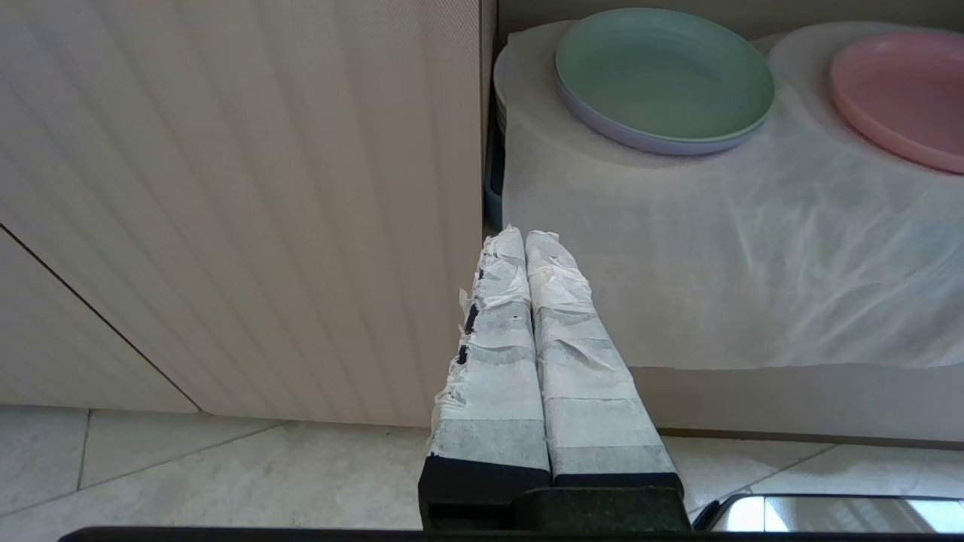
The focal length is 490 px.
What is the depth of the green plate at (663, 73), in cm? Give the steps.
Real size ≈ 19.3 cm
Opposite edges: (556, 55), (773, 93)
Apparent size = √((773 - 556)² + (93 - 55)²) = 220 px
Distance = focal length · real size / apparent size = 490 · 19.3 / 220 = 43.0 cm
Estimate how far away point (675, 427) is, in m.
0.703
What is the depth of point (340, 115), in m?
0.295
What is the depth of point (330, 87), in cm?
28.1
